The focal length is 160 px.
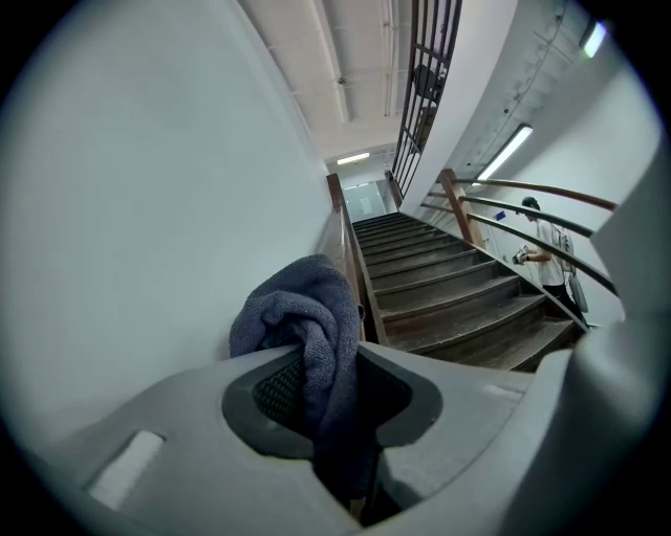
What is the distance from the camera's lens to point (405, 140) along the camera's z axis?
2.217 m

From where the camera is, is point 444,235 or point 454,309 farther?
point 444,235

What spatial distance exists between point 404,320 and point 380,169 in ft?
19.459

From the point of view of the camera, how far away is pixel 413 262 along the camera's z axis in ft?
5.122

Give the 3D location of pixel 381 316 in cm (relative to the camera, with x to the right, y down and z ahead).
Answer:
(30.5, 32.9, 97.9)

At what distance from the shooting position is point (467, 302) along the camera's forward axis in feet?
2.843

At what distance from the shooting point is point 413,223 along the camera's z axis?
2.486 m

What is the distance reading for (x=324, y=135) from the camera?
4.150 metres

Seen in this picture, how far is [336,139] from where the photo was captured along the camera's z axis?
412.6cm

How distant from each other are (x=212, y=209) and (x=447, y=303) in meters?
1.178

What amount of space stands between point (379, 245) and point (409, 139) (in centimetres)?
202.8

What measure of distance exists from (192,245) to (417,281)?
1.458 m

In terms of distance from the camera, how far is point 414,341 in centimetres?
81.4

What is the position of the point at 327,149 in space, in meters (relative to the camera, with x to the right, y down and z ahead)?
(-0.194, -3.570, 4.180)

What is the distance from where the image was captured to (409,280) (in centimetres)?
132.3

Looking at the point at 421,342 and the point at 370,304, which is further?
the point at 370,304

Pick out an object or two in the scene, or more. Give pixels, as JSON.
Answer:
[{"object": "person", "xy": [545, 258]}, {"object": "cloth", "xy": [304, 313]}, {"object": "handrail", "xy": [341, 225]}]

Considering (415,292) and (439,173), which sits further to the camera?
(439,173)
